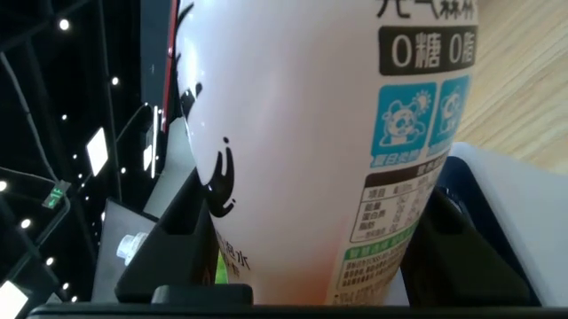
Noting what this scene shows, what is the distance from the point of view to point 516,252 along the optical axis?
87mm

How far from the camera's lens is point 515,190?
104mm

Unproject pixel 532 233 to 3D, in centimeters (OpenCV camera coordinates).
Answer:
(7.9, 2.3, 9.1)

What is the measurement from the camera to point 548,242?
0.298ft

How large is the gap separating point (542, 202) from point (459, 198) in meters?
0.027

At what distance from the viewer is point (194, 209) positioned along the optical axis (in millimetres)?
91

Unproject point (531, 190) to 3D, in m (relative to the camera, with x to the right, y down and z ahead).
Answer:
(0.092, 0.011, 0.108)

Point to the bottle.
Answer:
[302, 133]

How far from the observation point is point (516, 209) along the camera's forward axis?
9.6cm

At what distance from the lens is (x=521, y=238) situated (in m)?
0.088

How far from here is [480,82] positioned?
21.0cm

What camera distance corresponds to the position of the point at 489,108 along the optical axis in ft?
0.642

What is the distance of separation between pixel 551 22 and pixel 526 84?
0.038m

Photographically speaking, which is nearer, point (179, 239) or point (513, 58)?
point (179, 239)

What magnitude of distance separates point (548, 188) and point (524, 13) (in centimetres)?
14.2

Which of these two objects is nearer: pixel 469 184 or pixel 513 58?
pixel 469 184
